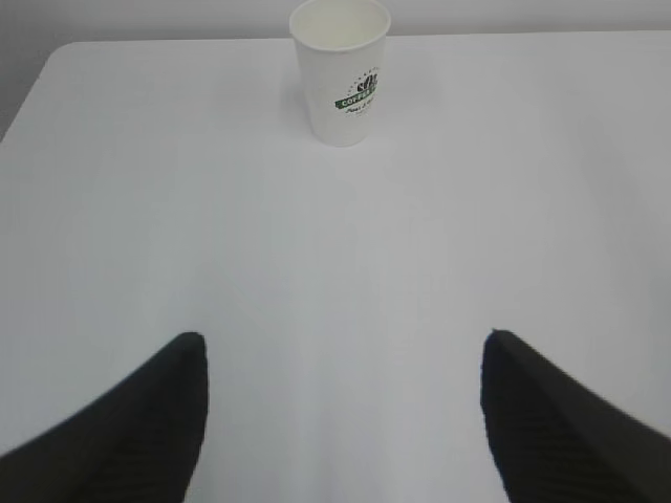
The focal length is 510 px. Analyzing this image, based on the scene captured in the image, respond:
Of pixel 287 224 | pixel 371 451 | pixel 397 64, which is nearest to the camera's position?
pixel 371 451

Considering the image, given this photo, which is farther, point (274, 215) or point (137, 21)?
point (137, 21)

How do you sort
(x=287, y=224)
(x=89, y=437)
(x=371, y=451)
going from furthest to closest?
(x=287, y=224) > (x=371, y=451) > (x=89, y=437)

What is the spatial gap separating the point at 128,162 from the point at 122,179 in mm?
23

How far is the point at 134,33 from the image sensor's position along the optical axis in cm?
65.1

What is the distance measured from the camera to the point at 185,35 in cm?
65.4

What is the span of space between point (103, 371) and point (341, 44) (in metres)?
0.351

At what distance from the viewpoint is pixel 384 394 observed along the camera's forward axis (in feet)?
1.159

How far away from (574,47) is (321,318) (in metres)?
0.461

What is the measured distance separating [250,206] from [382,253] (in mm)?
127

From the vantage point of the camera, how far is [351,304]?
0.398m

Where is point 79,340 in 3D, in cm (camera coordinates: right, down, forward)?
(-18.8, 7.8, 38.2)

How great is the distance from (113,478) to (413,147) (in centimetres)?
46.7

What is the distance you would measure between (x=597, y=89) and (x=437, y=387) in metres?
0.394

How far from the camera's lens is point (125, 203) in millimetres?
467

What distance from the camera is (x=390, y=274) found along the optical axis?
0.417 meters

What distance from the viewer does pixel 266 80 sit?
0.582 metres

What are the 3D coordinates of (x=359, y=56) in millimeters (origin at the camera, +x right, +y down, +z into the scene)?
(19, -146, 424)

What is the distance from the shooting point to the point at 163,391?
0.301 ft

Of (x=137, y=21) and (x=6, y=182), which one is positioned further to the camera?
(x=137, y=21)

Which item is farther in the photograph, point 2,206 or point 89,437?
point 2,206

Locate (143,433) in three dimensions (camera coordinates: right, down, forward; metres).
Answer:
(-0.031, 0.032, 0.083)

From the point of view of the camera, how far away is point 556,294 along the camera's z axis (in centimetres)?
40.2
